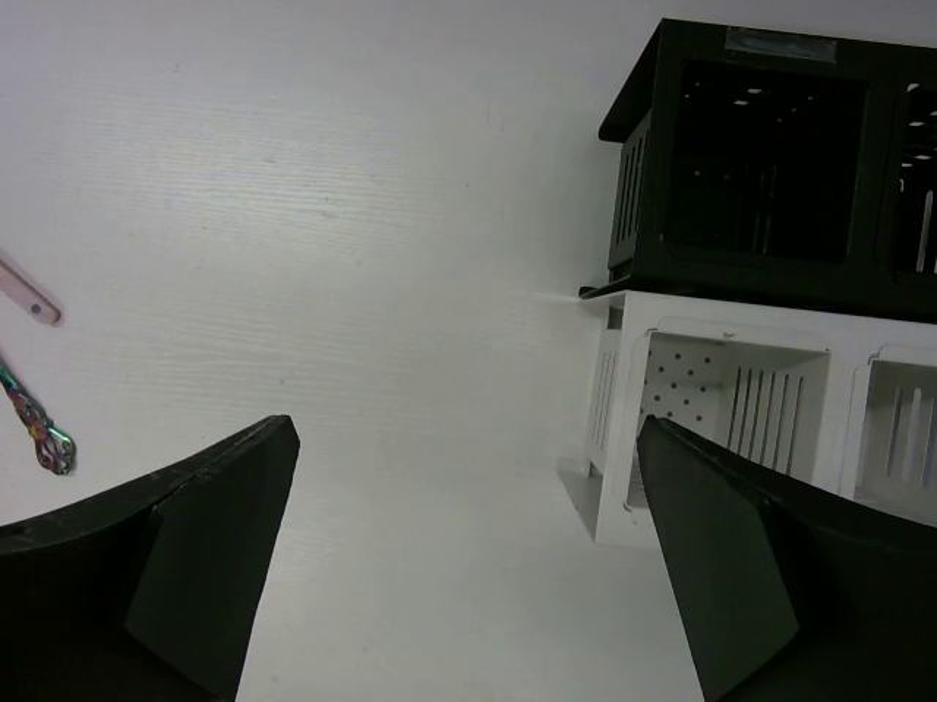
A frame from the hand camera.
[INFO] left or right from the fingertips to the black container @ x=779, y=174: Right.
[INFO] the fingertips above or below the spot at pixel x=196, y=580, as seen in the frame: Above.
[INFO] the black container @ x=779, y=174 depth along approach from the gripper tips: 17.6 centimetres.
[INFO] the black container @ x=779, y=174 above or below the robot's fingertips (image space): Above.
